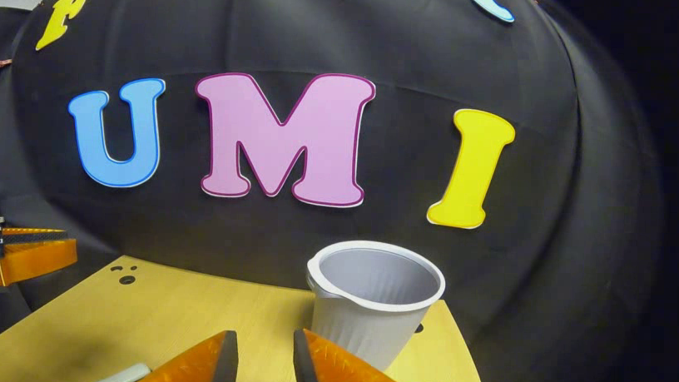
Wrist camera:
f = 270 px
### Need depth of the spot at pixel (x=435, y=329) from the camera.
513 millimeters or so.

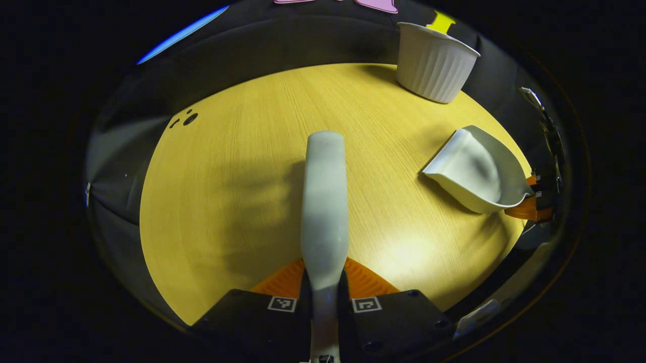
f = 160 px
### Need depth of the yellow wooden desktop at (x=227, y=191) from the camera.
199 millimeters or so.

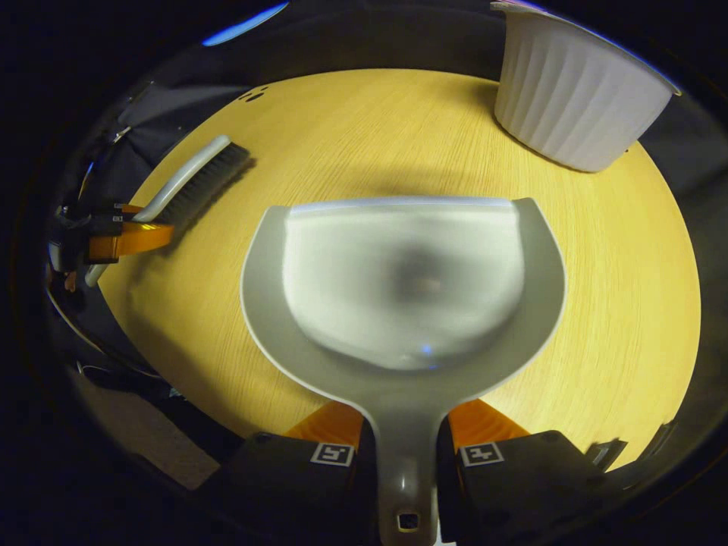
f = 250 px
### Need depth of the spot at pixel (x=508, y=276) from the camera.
148 millimeters or so.

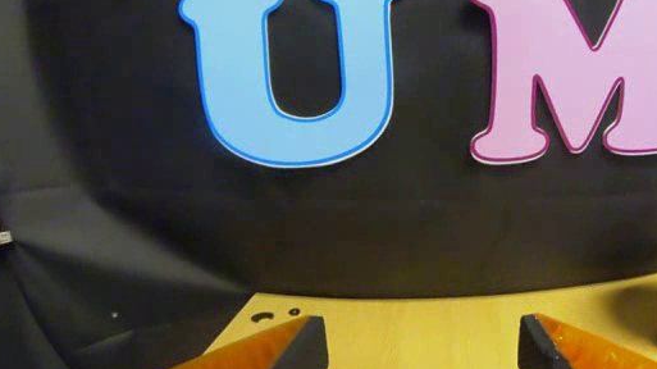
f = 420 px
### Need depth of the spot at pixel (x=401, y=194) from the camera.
556 millimeters or so.

